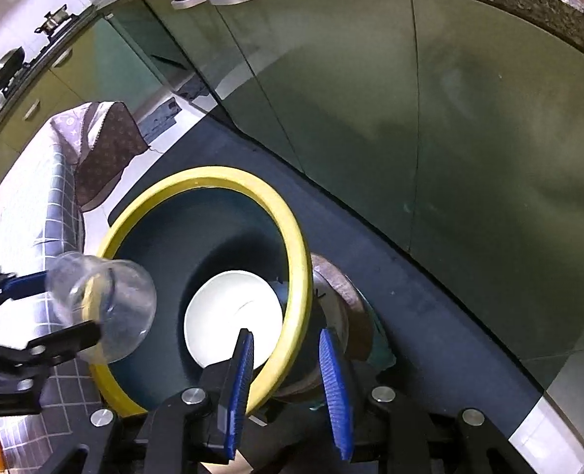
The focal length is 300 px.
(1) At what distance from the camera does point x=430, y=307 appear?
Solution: 748 millimetres
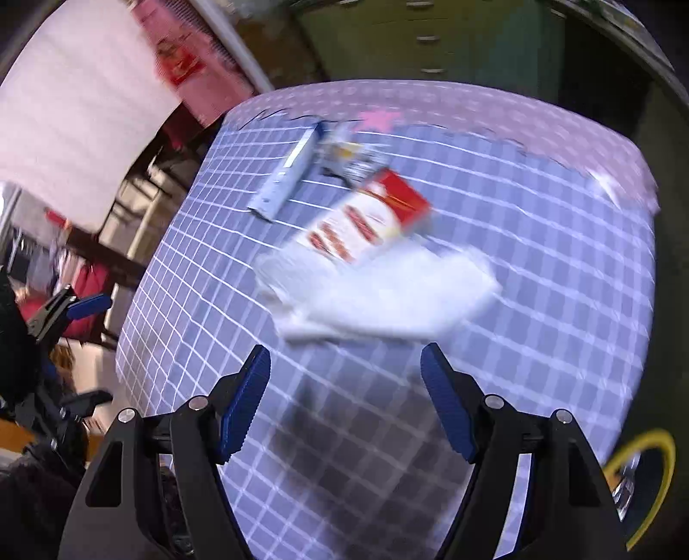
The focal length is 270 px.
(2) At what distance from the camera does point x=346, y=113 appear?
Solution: 269 millimetres
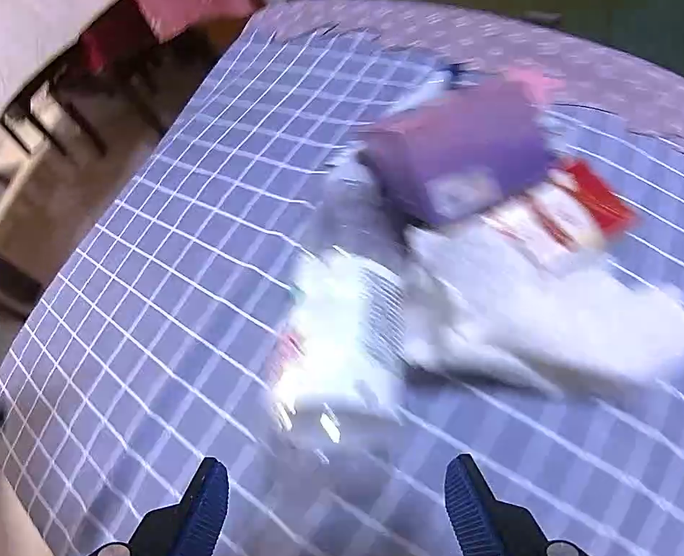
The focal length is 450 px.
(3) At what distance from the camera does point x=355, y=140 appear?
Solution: 319 millimetres
